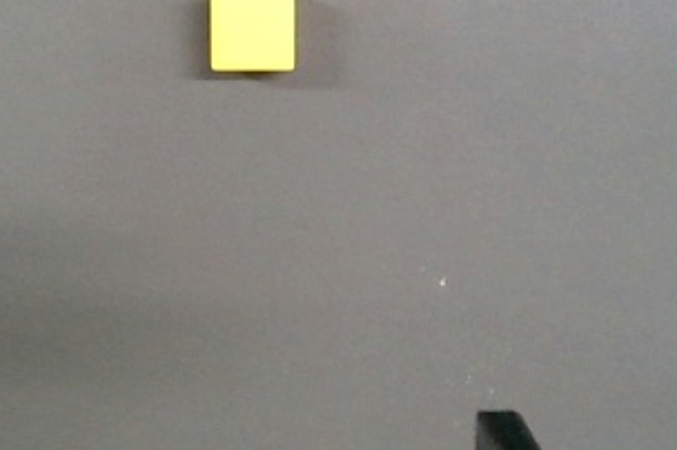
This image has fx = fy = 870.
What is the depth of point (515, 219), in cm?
58.3
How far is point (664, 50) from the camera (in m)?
0.566
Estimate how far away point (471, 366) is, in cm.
59.9
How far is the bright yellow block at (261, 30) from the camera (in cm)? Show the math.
Actual size ≈ 5.0 cm
Opposite edges: (212, 30), (295, 30)
Size in the image = 295 − 212 = 83 px
Depth = focal length × actual size / size in the image = 870 × 5.0 / 83 = 52.4 cm
